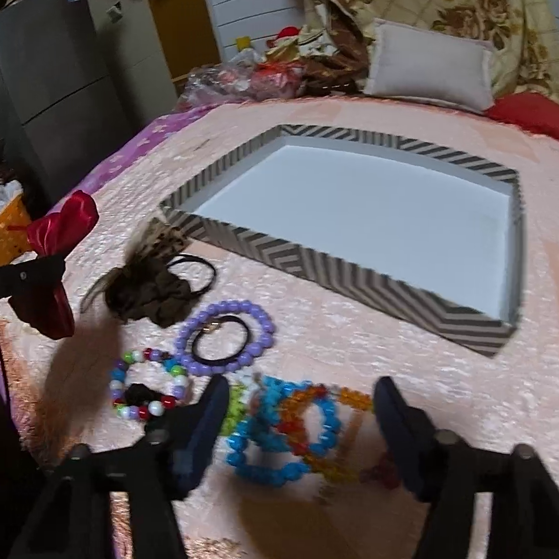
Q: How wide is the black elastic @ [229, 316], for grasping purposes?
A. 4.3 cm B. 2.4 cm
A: A.
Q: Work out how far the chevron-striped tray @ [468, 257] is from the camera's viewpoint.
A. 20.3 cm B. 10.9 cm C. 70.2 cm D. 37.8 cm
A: A.
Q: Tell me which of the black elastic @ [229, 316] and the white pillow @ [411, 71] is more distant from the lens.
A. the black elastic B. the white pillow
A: B.
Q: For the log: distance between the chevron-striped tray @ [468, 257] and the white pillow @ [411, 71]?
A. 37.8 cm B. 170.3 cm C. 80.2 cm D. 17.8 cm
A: C.
